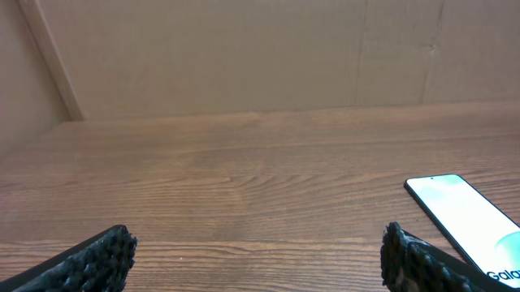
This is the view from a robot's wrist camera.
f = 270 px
Looking at this photo, what's the depth of the phone, in centimeters? Leave out the unit.
27.8

Give me the side offset to the phone, measured from the fingertips. Answer in centimeters. Leave out the unit. Positive means right.
23.6

